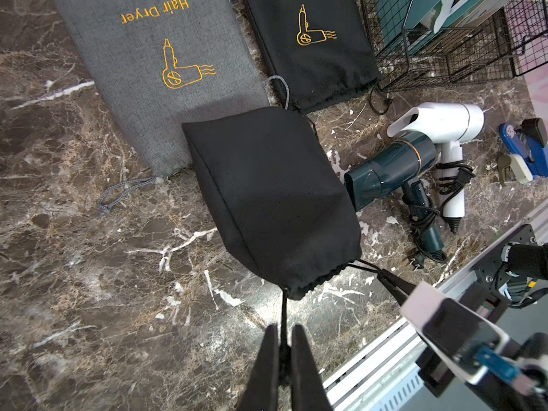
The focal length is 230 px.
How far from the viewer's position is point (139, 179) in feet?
1.005

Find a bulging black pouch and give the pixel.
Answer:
(272, 198)

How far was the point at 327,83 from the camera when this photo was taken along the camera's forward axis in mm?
375

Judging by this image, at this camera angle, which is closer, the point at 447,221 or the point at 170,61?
the point at 170,61

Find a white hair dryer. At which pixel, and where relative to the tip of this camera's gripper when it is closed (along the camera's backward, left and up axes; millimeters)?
(439, 121), offset (-274, -271, 181)

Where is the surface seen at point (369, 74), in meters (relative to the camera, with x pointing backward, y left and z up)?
(-0.374, -0.158, 0.203)

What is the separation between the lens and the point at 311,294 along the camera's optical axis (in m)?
0.367

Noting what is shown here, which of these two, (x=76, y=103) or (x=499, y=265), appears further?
(x=499, y=265)

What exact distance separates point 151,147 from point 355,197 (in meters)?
0.289

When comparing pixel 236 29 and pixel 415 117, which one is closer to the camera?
pixel 236 29

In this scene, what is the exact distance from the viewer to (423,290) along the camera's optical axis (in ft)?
0.552

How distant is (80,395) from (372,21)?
0.688 m

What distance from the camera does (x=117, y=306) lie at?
298 mm

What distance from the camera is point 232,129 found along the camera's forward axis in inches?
11.09

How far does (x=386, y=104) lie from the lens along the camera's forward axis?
1.383ft

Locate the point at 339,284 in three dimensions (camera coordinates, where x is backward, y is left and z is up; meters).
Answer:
(-0.381, -0.110, -0.124)

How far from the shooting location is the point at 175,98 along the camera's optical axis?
316 mm

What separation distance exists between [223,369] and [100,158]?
31.0 centimetres

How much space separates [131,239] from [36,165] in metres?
0.129
